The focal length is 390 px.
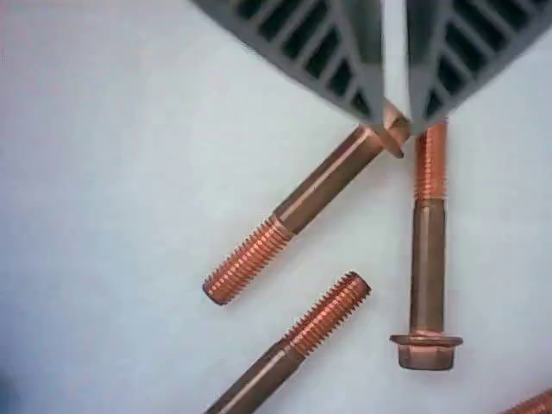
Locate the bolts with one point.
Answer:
[328,185]

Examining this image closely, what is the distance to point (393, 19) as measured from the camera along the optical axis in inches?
8.26
